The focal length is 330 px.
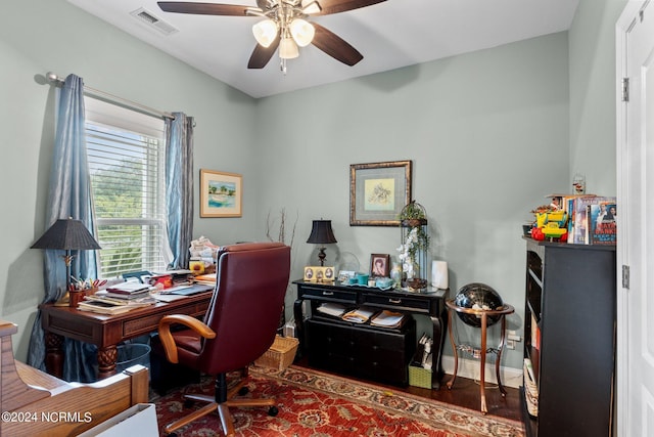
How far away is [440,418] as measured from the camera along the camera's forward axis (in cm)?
229

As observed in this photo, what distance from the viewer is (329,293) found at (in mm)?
3109

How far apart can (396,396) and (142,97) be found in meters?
3.17

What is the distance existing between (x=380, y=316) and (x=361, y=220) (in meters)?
0.97

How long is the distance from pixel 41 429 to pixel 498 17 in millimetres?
3218

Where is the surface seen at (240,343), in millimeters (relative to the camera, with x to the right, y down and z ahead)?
(-519, 750, 1990)

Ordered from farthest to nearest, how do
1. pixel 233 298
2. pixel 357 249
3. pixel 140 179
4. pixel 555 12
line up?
pixel 357 249
pixel 140 179
pixel 555 12
pixel 233 298

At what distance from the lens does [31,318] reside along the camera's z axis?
2.11m

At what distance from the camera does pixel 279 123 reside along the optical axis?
3910mm

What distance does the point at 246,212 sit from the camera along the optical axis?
3.90m

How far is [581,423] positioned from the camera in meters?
1.43

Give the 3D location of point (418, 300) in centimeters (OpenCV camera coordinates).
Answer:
(75, 67, 272)

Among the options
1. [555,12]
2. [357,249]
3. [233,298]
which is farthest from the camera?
[357,249]

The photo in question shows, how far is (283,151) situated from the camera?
389 cm

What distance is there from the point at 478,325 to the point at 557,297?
1.35m

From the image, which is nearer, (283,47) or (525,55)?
(283,47)

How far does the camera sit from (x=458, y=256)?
2.96 meters

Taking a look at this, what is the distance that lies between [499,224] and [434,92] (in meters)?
1.33

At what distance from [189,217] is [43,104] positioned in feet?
4.24

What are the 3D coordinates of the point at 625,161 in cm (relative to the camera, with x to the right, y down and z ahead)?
(119, -23, 132)

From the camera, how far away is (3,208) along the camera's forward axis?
1986 mm

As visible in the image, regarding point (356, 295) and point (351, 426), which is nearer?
point (351, 426)

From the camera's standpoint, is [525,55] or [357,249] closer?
[525,55]
